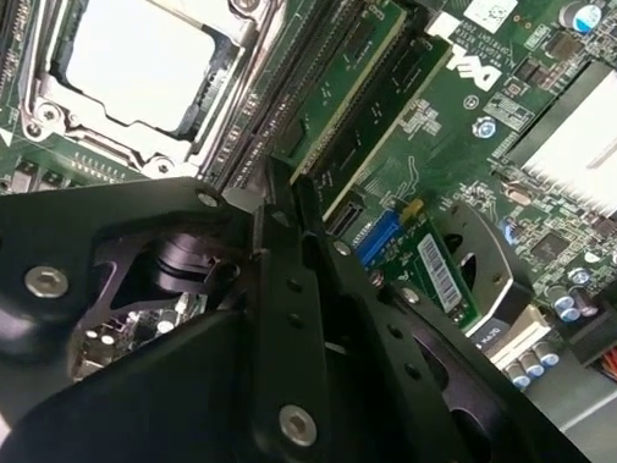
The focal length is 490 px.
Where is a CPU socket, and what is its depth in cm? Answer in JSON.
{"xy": [153, 33], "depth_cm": 15.9}
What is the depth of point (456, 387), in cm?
10.0
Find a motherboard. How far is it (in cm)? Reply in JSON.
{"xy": [25, 62], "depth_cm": 17.3}
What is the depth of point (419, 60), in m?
0.145
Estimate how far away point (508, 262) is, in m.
0.138
